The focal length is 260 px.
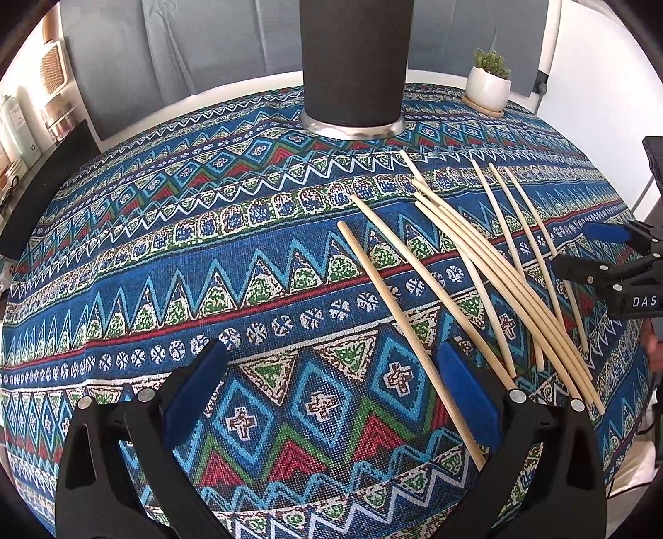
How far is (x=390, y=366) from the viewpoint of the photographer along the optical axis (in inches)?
4.37

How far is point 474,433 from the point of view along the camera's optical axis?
0.217 ft

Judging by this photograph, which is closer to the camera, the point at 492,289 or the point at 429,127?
the point at 492,289

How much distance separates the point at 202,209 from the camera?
0.170 metres

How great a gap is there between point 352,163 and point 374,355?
0.486ft

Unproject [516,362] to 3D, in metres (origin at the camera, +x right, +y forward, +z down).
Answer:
(0.102, 0.106, 0.051)

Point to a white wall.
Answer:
(601,82)

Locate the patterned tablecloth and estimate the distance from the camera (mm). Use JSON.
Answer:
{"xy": [207, 264], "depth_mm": 142}

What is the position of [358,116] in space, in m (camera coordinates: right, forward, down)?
(0.026, 0.206, -0.142)

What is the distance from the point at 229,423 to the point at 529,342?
16.5 cm

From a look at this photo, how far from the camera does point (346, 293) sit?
0.433 feet

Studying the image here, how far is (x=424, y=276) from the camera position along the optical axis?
135 mm

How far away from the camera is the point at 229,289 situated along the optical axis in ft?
0.438

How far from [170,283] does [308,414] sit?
0.109m

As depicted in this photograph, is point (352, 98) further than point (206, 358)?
Yes

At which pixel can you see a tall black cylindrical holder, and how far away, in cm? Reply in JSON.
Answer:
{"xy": [355, 62], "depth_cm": 16.1}

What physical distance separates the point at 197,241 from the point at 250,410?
4.38 inches

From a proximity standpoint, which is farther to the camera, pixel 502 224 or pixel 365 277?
pixel 502 224

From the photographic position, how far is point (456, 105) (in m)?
0.300

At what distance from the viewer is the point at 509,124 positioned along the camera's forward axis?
0.296 meters
